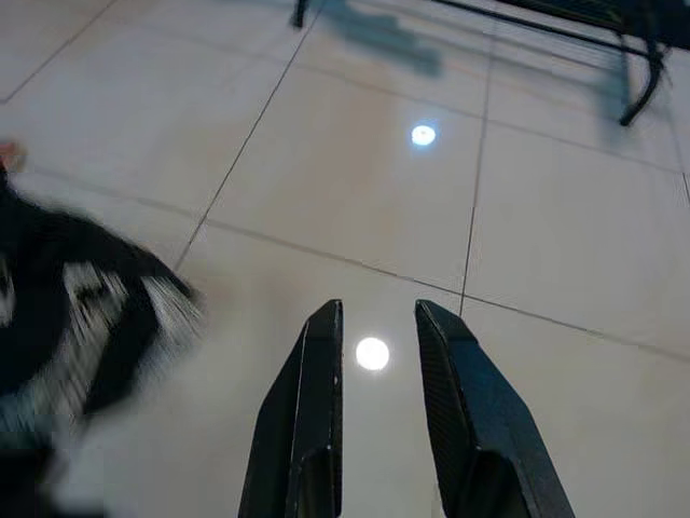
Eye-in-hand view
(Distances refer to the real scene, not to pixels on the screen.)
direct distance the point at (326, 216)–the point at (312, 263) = 127 mm.
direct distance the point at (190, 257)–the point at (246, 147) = 324 mm.
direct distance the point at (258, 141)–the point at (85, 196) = 400 mm.
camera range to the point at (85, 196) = 924 mm.
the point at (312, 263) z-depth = 911 mm.
